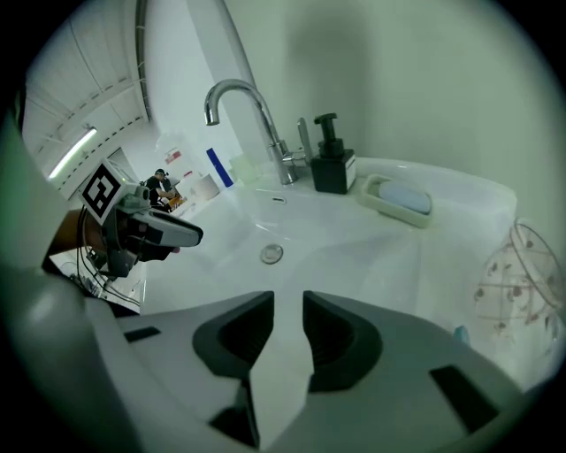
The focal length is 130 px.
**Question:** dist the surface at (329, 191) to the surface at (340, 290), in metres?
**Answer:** ~0.196 metres

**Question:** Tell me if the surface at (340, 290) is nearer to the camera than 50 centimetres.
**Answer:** Yep

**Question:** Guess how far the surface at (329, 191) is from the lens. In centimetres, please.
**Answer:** The surface at (329, 191) sits about 25.2 centimetres away.

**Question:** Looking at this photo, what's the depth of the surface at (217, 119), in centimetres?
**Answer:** Looks like 16.9 centimetres.

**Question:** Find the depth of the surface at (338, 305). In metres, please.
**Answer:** 0.081 metres.

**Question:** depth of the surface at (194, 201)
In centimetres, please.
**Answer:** 56.8 centimetres or so.

